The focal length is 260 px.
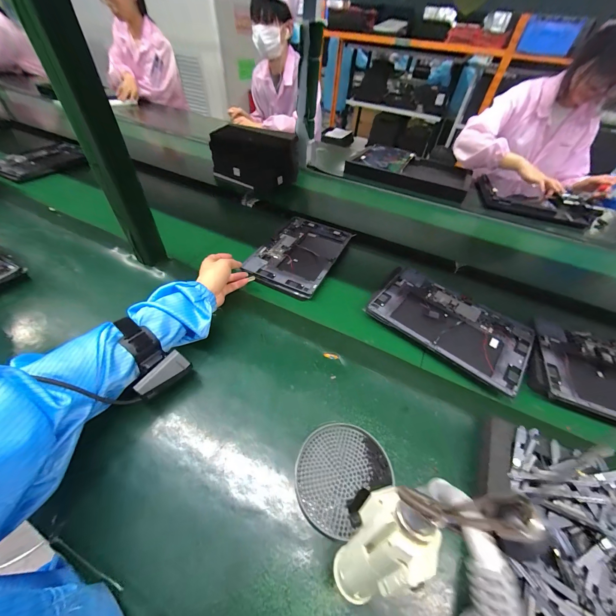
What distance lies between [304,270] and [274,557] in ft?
1.454

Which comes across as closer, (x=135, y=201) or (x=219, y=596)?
(x=219, y=596)

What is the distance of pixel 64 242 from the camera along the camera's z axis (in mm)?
577

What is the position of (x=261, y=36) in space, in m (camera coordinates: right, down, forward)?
(-0.208, -1.202, 1.164)

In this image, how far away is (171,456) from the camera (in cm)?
32.6

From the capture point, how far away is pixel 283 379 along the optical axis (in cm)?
39.8

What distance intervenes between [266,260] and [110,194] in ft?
0.958

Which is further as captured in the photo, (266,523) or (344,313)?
(344,313)

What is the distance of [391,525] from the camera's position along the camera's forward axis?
0.142 meters

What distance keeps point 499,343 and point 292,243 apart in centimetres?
45.8

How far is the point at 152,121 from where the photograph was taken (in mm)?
1460

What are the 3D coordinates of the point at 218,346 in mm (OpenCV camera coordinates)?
(-147, 64, 432)

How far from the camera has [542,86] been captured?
0.914m

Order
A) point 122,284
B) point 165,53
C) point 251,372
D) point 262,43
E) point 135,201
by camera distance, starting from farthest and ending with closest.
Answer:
1. point 165,53
2. point 262,43
3. point 122,284
4. point 135,201
5. point 251,372

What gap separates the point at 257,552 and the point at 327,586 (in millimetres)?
77

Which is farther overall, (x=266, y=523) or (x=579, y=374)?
(x=579, y=374)

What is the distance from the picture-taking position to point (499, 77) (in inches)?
76.29

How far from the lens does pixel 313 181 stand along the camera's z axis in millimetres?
935

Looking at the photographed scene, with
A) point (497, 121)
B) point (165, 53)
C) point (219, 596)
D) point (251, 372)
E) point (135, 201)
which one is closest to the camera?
point (219, 596)

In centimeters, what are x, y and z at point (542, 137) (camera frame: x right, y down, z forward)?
(88.6, -64.5, 99.3)

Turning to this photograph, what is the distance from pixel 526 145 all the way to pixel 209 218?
48.19 inches

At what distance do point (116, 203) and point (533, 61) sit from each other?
108.87 inches

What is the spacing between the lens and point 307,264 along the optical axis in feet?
1.882
